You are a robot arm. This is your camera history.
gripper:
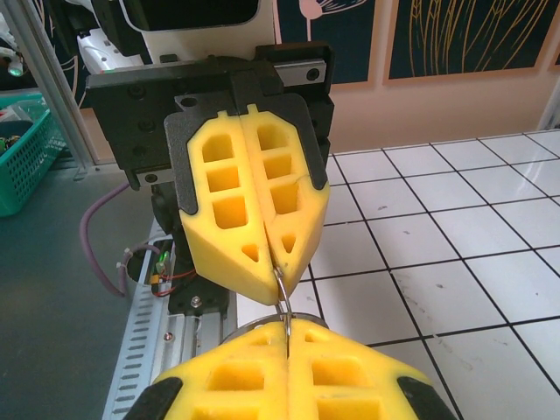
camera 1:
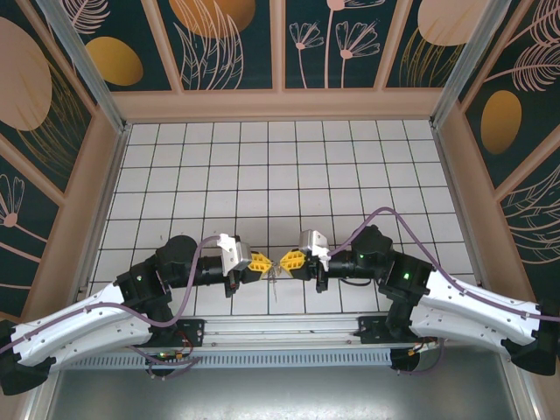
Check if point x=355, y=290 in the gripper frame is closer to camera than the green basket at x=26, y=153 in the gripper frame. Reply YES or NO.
YES.
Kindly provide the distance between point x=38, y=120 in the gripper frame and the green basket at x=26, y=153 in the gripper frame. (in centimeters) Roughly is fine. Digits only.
8
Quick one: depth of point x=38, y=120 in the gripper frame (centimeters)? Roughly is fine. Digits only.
63
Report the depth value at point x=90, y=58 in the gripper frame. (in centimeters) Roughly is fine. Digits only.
40
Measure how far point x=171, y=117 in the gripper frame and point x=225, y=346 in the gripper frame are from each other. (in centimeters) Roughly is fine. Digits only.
8
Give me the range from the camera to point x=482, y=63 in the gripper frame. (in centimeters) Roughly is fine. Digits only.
68
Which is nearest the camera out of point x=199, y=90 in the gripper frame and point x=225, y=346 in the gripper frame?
point x=225, y=346 in the gripper frame
